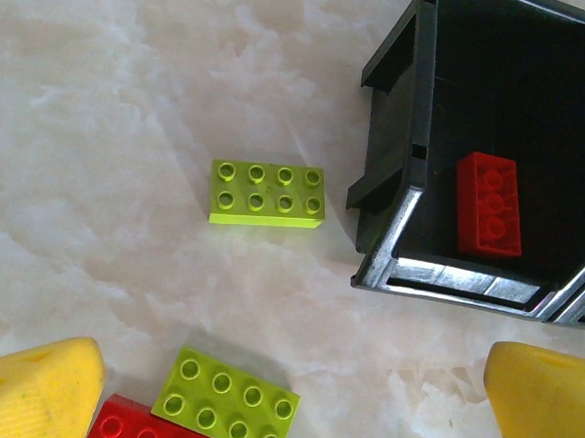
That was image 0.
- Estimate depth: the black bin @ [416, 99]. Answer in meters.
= 0.178
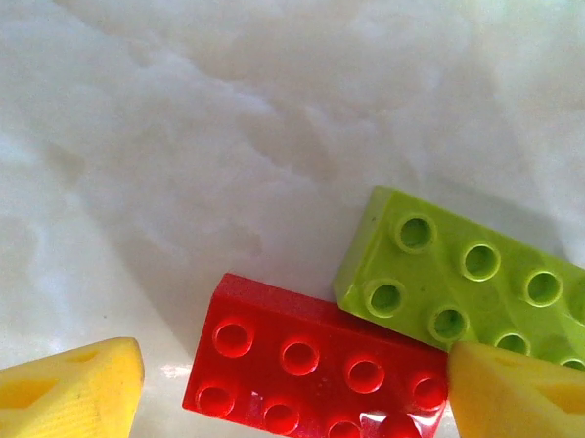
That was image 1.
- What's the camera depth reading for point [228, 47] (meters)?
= 0.103
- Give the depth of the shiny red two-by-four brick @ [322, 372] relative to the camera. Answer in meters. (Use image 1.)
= 0.092
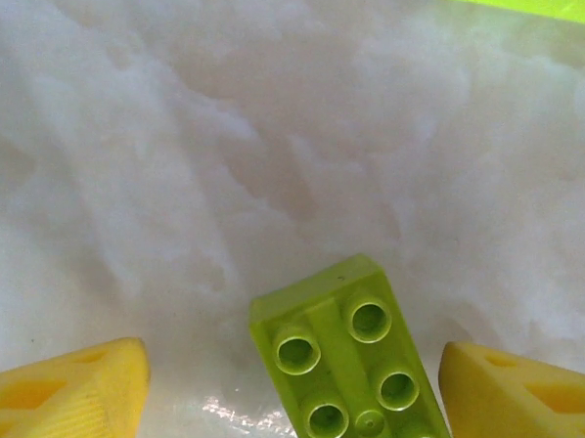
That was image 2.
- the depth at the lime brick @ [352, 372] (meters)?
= 0.080
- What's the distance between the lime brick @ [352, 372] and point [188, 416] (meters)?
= 0.049
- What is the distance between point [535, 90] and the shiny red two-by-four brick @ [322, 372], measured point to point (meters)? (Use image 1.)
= 0.094
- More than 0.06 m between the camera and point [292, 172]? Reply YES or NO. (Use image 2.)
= YES
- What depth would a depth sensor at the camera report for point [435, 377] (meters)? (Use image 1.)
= 0.092
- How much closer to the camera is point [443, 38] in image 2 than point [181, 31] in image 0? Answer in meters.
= 0.149
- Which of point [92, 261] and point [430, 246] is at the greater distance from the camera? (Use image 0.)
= point [430, 246]
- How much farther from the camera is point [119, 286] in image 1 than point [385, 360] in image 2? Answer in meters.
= 0.030
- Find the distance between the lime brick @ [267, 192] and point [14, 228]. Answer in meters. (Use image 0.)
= 0.131
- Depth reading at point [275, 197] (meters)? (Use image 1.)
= 0.108
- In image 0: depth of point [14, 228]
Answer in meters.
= 0.194
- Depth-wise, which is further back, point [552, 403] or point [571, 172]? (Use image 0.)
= point [571, 172]
